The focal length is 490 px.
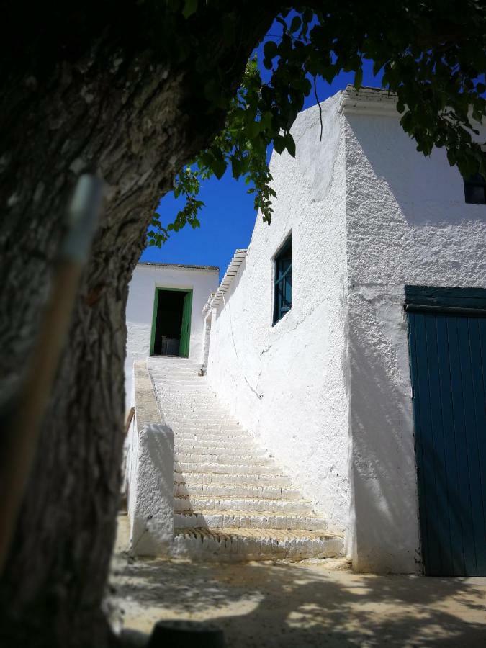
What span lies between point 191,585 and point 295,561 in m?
1.30

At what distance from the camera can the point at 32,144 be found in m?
1.50

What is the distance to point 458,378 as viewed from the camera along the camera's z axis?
190 inches

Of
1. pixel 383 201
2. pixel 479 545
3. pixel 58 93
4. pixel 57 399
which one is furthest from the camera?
pixel 383 201

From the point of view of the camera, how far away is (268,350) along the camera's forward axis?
769 cm

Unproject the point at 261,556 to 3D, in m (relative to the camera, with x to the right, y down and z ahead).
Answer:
(0.17, 2.14, 4.51)

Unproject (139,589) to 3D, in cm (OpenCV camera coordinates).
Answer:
(-72, 183, 339)

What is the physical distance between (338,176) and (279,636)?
4621mm

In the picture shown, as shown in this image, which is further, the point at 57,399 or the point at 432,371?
the point at 432,371

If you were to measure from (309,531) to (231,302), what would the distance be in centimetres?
663

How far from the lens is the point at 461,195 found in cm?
552

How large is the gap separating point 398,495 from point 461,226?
2939 millimetres

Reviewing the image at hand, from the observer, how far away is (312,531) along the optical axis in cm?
489

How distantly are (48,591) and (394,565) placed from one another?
4.07 metres

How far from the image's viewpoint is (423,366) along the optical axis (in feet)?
15.9

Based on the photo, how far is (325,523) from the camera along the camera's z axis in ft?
16.3

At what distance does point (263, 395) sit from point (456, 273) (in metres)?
3.52

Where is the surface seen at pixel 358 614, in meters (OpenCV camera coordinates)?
(0.76, 1.91, 3.23)

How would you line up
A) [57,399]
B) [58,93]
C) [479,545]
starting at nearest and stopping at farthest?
1. [57,399]
2. [58,93]
3. [479,545]

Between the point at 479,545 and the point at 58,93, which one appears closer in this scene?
the point at 58,93

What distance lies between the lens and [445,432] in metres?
4.68

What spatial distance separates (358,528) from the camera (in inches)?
173
